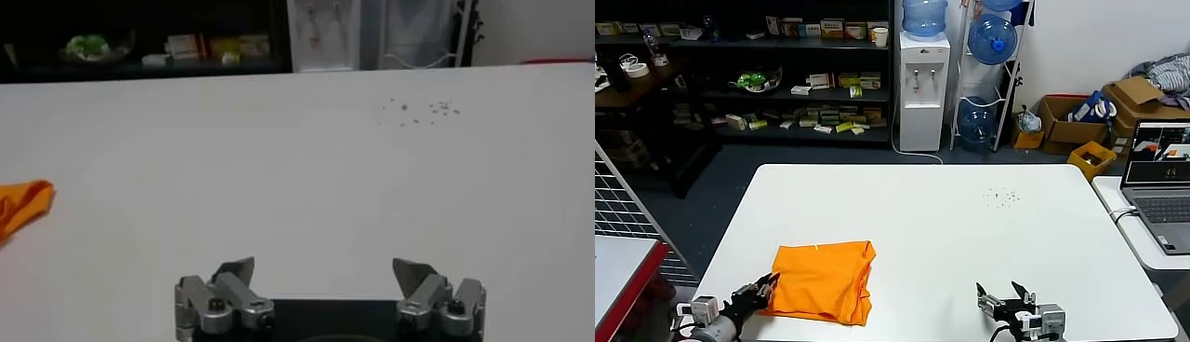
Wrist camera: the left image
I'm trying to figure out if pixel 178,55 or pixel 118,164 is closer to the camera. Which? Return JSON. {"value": "pixel 118,164"}
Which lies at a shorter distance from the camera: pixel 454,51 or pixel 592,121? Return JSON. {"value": "pixel 592,121"}
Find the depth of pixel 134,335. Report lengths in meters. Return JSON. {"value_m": 0.266}
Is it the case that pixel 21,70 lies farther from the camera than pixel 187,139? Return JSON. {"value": true}
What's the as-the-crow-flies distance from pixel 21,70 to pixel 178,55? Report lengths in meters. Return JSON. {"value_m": 0.822}
